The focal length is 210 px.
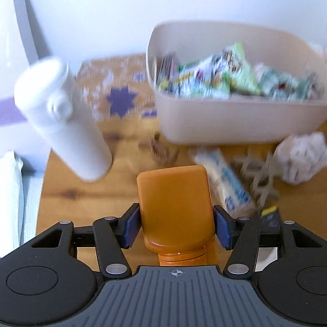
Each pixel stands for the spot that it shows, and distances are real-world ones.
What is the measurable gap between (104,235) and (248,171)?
9.62 inches

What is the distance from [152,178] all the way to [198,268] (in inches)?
2.96

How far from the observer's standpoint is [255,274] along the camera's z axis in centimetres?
5.8

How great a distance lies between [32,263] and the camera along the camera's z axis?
0.058 m

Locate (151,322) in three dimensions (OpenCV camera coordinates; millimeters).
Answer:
(-4, 40, 40)

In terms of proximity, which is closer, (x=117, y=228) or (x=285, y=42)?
(x=117, y=228)

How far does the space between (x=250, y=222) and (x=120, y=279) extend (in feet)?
0.226

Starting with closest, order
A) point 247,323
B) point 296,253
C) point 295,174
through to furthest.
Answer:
point 247,323
point 296,253
point 295,174

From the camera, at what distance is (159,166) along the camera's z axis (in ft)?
1.032

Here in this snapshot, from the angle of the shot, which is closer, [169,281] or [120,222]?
[169,281]

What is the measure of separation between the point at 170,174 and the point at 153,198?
0.019m

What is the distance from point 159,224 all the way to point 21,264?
8.4cm

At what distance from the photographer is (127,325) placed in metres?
0.039

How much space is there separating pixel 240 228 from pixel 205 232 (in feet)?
0.085

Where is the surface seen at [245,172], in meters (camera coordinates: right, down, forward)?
(0.117, 0.013, 0.278)

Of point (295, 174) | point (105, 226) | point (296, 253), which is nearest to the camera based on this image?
point (296, 253)

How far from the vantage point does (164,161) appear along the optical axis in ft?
1.035

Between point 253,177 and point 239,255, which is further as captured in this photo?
point 253,177

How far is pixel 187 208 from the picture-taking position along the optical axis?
0.123m

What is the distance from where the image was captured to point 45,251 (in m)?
0.066

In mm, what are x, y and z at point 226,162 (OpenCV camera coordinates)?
(93, -2, 295)

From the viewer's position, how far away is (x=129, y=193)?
0.298m

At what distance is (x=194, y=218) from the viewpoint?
0.122 metres
